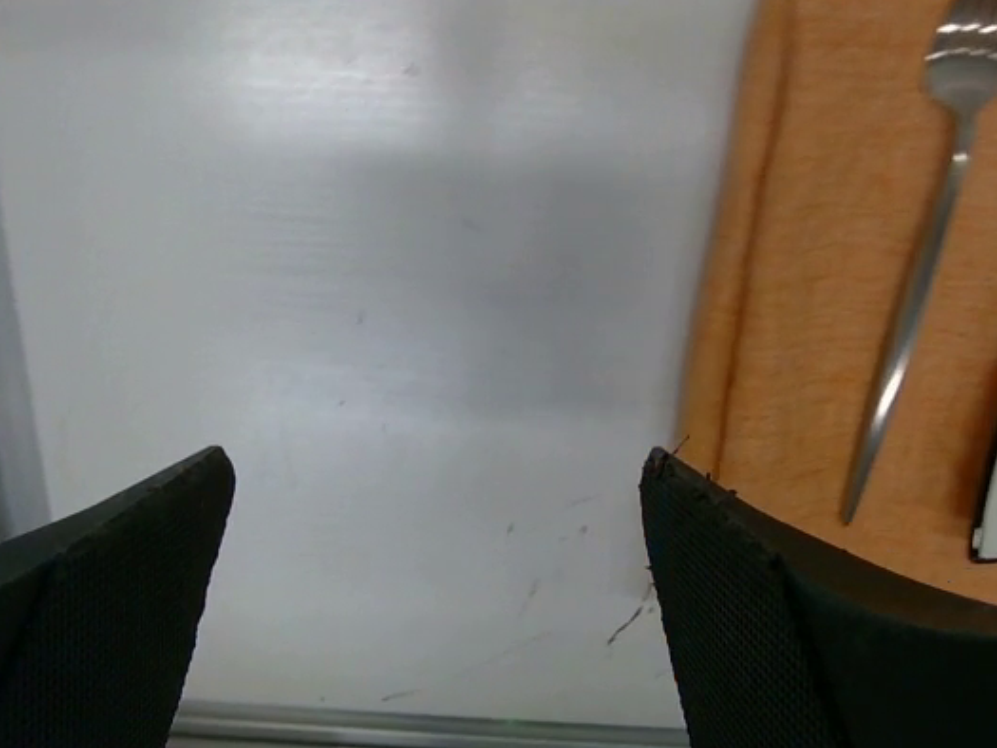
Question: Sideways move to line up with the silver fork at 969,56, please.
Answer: 17.0 centimeters right

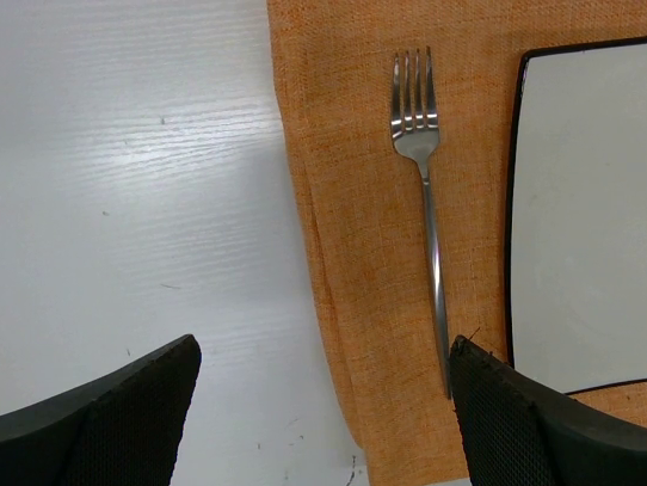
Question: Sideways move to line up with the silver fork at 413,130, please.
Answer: 4.5 centimeters right

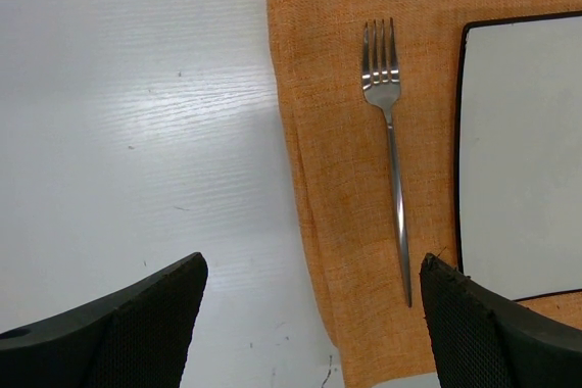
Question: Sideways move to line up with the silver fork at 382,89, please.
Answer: 4.3 centimeters right

